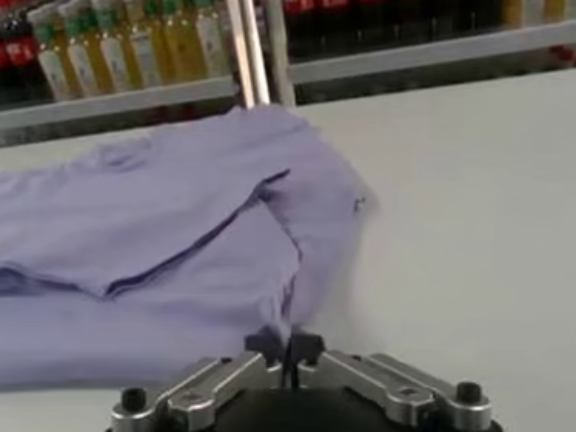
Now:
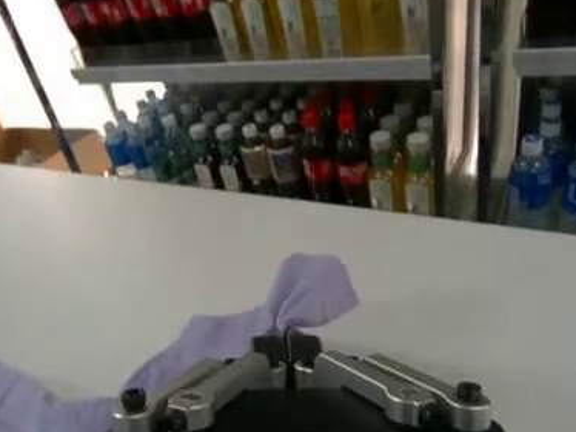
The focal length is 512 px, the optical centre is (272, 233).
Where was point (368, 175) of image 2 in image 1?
hidden
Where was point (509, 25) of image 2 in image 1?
[277, 51]
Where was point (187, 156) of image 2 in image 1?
hidden
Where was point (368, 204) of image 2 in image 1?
hidden
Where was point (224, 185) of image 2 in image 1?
hidden
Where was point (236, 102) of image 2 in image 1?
hidden
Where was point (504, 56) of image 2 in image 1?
[279, 71]
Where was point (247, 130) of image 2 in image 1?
hidden
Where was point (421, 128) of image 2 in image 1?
hidden
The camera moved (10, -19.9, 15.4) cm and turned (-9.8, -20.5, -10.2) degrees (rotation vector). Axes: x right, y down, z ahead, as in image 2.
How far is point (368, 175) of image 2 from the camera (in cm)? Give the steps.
Same point in image 1: hidden, so can't triangulate
Estimated depth ≈ 97.2 cm
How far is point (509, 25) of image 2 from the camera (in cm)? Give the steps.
Same point in image 1: (277, 51)
Lens distortion: small
Corrected for the turn = (277, 51) rotated by (9.8, 20.5, 10.2) degrees = (526, -55)
Disparity in y = -55 - 25 = -80 px
Pixels from centre = -55 - 233 = -288 px
Depth = (focal length × move down - pixels from centre × move ahead) / disparity = (512 × (-19.9) - (-288) × 15.4) / (-80) = (-10188.8 - (-4435.2)) / (-80) = -5753.6 / (-80) = 71.9 cm
